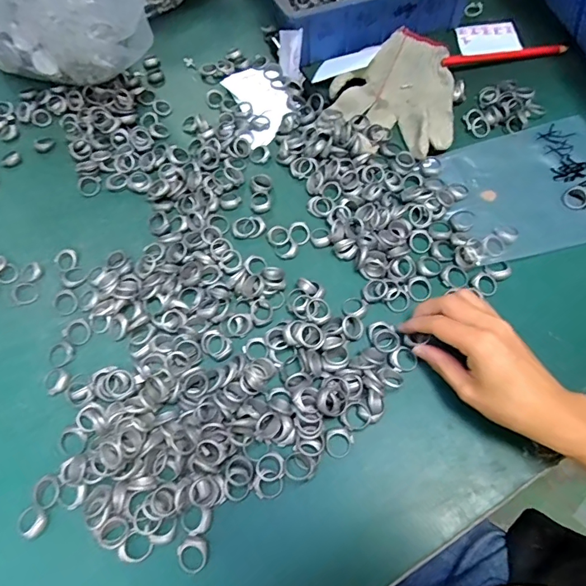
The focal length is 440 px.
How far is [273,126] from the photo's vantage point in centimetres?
51.7

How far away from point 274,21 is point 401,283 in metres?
0.438

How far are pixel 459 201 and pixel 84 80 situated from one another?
0.465 meters

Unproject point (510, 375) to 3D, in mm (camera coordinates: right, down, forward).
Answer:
(150, 57, 304)

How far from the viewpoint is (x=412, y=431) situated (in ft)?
1.169

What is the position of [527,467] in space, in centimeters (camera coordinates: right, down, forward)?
(18.1, 13.5, 34.1)

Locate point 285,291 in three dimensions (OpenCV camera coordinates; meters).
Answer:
(-0.007, -0.001, 0.417)

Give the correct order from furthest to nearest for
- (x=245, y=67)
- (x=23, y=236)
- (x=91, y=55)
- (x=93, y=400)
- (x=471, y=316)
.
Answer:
(x=245, y=67), (x=91, y=55), (x=23, y=236), (x=93, y=400), (x=471, y=316)

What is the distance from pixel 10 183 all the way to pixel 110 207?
0.135 meters

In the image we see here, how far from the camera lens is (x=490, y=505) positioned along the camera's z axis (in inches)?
12.79

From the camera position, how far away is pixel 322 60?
0.567 metres

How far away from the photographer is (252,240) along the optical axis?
17.53 inches

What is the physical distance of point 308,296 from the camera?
40.3cm

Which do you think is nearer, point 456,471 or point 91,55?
point 456,471

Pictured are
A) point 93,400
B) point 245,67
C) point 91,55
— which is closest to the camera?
point 93,400

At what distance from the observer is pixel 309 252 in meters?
0.435

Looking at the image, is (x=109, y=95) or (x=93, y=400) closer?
(x=93, y=400)

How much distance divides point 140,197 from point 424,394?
350 mm

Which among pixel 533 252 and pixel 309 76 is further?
pixel 309 76

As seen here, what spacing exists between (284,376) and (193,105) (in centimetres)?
36.2

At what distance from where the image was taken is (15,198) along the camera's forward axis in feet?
1.623

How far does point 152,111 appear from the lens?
21.17 inches

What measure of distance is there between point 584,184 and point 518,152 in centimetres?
7.3
